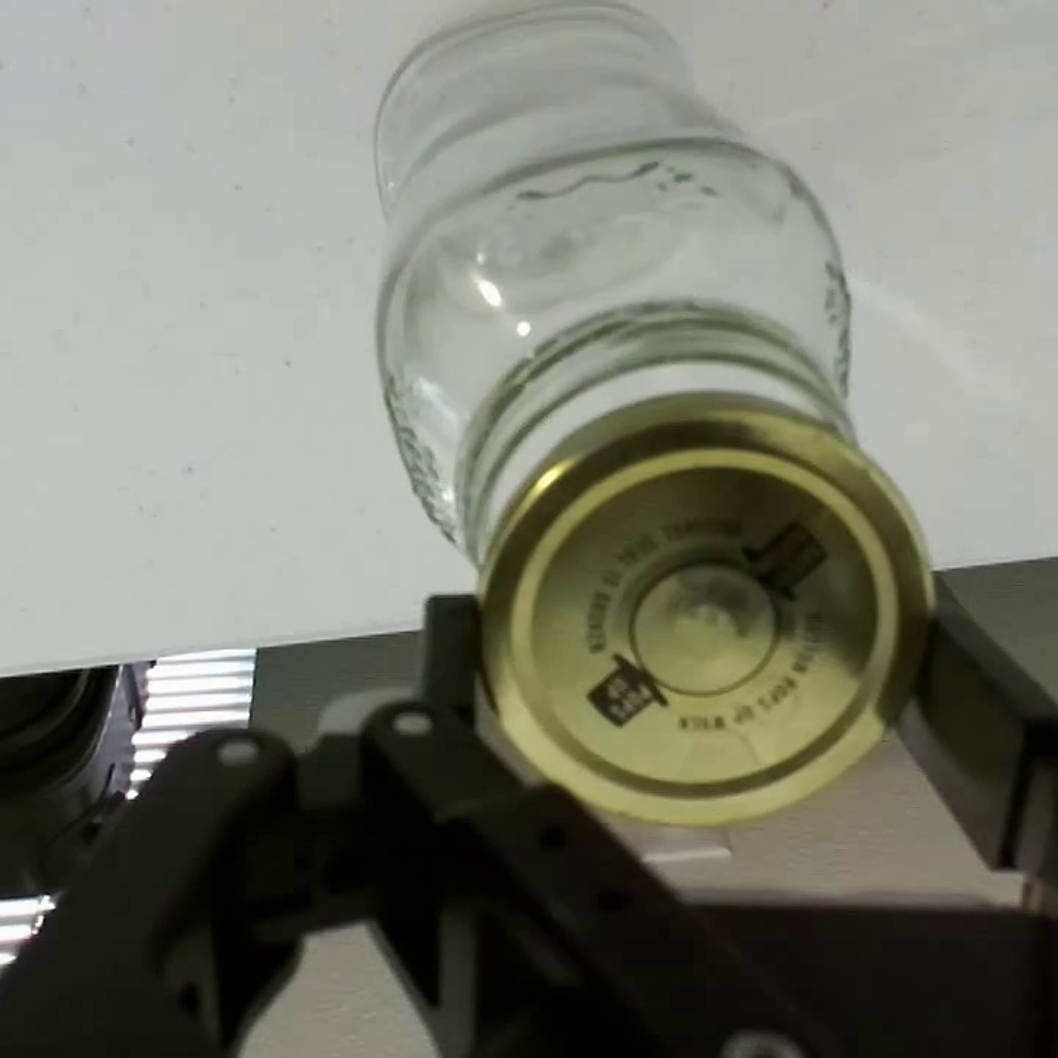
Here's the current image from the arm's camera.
1. Would a ruler show the gold lid seen at (704, 582) as wider than 2.9 cm?
yes
2. If I drew a straight line from the jar seen at (613, 328) to the gold lid seen at (704, 582), how long would it be? Measure in cm. A rough figure will do.
5 cm
